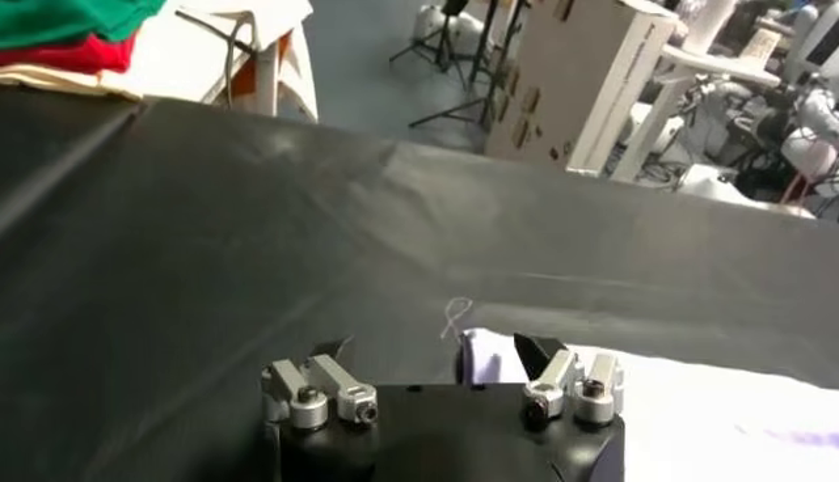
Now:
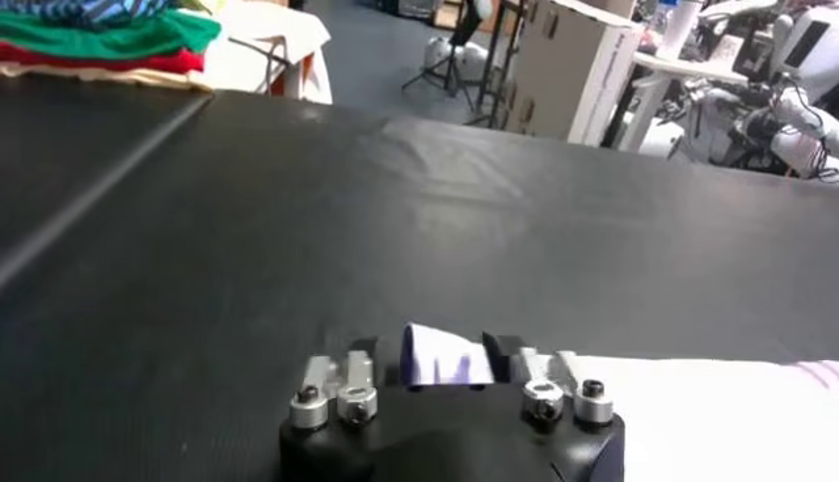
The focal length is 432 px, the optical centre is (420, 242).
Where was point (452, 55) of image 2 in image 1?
[446, 27]
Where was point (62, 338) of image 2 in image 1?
out of view
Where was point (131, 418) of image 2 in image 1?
out of view
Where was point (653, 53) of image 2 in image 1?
[679, 44]
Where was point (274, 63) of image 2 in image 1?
[237, 51]
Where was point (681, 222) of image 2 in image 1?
[798, 326]
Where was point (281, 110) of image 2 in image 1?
[241, 134]
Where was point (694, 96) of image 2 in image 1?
[704, 89]
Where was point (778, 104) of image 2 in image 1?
[803, 107]
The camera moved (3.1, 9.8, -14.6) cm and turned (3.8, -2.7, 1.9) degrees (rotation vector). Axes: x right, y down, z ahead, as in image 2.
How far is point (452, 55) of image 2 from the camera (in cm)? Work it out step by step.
Match in image 1: (446, 27)
Lens distortion: small
Without the rotation = (446, 27) rotated by (-3.8, 2.7, -1.9) degrees = (459, 60)
Parallax in x = 459 − 452 = 7 px, too small to triangulate
Depth by eye ≈ 331.1 cm
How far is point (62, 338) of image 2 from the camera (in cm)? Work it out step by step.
Match in image 1: out of view, so can't triangulate
Depth by eye ≈ 22.7 cm
